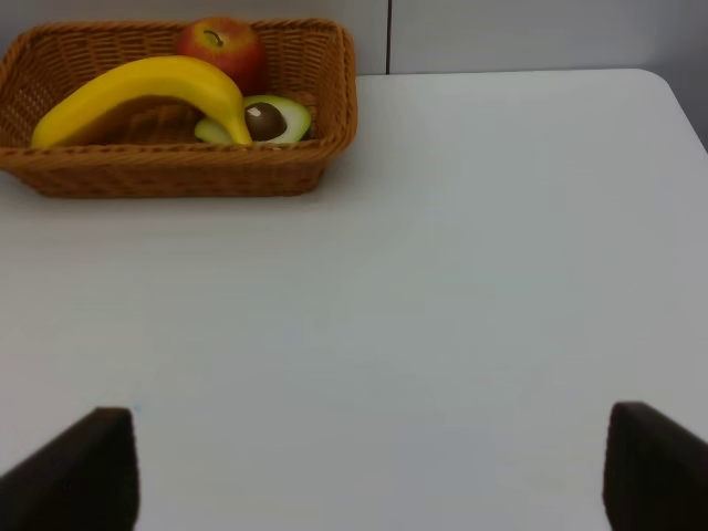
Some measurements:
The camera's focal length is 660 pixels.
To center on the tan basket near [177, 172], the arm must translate left.
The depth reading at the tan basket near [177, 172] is 18.7 inches.
